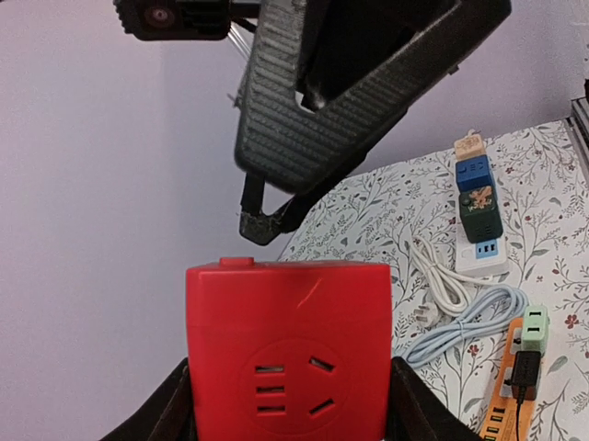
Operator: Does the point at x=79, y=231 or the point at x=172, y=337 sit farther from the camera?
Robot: the point at x=172, y=337
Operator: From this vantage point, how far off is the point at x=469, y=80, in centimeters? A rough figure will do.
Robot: 61 centimetres
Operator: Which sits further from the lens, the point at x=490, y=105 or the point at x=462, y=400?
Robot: the point at x=490, y=105
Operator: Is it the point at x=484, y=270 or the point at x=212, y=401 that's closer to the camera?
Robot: the point at x=212, y=401
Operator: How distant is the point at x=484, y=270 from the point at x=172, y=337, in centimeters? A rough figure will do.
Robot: 58 centimetres
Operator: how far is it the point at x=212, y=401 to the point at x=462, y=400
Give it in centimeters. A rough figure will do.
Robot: 34 centimetres
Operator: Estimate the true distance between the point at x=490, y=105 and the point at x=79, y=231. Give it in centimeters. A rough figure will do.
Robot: 93 centimetres
